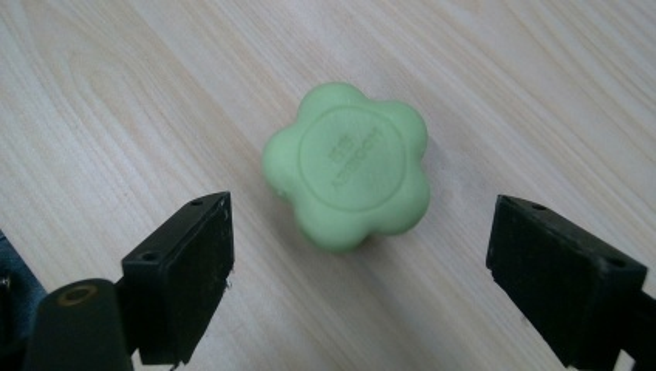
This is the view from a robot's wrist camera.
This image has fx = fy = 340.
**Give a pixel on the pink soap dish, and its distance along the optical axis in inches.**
I can't answer that: there isn't a pink soap dish in the photo.

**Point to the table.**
(116,101)

